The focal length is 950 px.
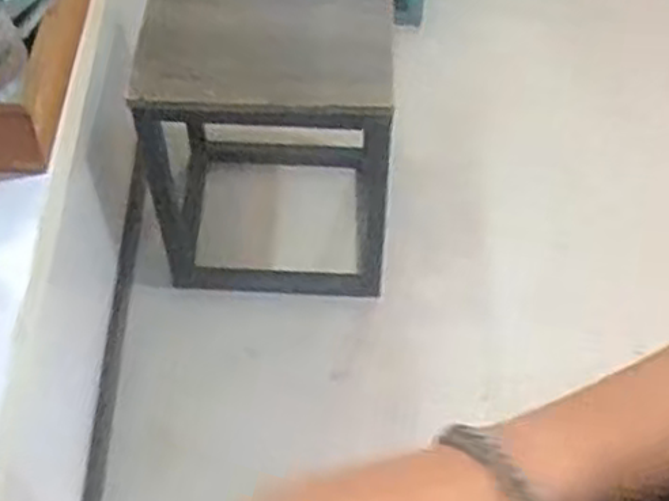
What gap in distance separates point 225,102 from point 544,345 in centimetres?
92.6

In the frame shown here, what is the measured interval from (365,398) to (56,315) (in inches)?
23.63

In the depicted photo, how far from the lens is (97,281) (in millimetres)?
1526

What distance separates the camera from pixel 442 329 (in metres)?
1.856

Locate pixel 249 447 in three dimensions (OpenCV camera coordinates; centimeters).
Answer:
(-15.4, 35.9, 173.6)

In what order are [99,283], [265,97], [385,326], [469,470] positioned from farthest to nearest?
[385,326] → [99,283] → [265,97] → [469,470]

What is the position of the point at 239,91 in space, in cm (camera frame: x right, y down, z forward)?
(-12.4, -20.9, 124.0)

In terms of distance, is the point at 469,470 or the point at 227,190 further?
the point at 227,190

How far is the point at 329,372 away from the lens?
170.5 cm

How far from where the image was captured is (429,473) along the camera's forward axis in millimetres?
310

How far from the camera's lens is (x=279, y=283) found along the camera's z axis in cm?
160.9

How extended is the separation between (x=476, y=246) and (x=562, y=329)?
11.32 inches

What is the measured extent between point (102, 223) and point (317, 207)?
17.53 inches

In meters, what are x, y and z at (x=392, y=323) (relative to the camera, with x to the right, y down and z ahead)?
(0.105, 0.134, 1.722)

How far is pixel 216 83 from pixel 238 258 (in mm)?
611

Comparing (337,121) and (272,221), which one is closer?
(337,121)

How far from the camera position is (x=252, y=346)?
1.664m

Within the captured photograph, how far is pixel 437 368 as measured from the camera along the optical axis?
183.3cm

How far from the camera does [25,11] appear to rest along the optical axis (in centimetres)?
60.7

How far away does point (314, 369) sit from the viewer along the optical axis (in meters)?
1.704

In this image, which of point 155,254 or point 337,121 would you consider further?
point 155,254

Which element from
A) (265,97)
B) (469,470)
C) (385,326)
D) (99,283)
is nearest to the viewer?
(469,470)

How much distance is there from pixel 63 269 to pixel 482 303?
828 mm
